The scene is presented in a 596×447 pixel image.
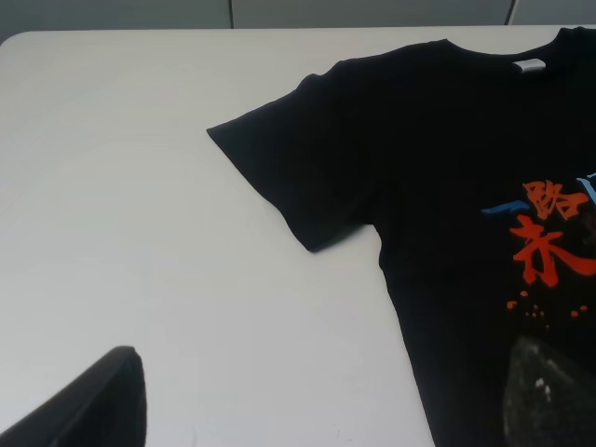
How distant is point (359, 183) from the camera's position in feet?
1.685

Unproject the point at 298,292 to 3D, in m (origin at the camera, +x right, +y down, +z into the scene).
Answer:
(0.001, 0.056, 0.438)

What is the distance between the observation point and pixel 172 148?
1.777 ft

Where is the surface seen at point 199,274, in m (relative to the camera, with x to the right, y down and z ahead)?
(-0.077, 0.042, 0.448)

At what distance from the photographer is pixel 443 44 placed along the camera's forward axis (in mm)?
661

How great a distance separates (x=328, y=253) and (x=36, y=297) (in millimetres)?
226

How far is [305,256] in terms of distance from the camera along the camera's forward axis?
461 mm

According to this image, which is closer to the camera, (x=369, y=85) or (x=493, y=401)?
(x=493, y=401)

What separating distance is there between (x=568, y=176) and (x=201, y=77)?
379 mm

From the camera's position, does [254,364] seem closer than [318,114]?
Yes

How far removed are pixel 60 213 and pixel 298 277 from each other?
21.2 cm

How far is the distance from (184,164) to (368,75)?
230mm

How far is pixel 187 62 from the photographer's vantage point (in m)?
0.632

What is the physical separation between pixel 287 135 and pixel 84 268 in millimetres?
227

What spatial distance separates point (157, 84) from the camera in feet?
1.986

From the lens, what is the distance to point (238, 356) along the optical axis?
40.2 centimetres

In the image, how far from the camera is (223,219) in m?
0.486

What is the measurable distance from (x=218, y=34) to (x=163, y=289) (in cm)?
35.7

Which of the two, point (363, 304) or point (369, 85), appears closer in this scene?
point (363, 304)

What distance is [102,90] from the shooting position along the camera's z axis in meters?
0.597

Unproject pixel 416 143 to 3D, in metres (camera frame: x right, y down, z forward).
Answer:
(0.116, -0.075, 0.549)
